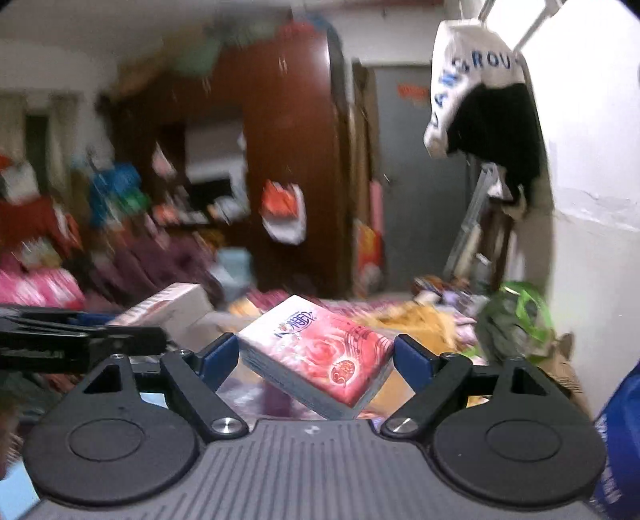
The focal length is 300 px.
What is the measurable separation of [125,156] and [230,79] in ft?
5.348

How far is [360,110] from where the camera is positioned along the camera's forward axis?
247.3 centimetres

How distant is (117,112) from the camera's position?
8.817 feet

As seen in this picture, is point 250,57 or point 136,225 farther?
point 136,225

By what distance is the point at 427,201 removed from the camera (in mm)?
2410

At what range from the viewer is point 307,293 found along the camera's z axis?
2564 mm

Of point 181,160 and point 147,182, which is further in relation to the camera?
point 181,160

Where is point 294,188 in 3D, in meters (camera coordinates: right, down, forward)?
(-0.180, -0.637, 2.353)

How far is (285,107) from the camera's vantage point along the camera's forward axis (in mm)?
2196

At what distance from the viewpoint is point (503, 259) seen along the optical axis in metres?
1.274

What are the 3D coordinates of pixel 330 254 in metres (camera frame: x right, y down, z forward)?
(0.108, -0.104, 2.423)

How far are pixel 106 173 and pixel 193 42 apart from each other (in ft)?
5.484

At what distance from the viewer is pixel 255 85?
2.201 m

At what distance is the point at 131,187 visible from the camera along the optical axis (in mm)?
2635

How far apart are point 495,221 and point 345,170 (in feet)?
4.530

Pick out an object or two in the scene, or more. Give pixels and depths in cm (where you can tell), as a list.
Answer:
- green bag [516, 319]
- dark wooden wardrobe [287, 160]: 232.0 cm
- red tissue pack [316, 352]

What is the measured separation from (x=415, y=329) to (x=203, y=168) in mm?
3010

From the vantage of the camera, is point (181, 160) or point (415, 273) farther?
point (181, 160)
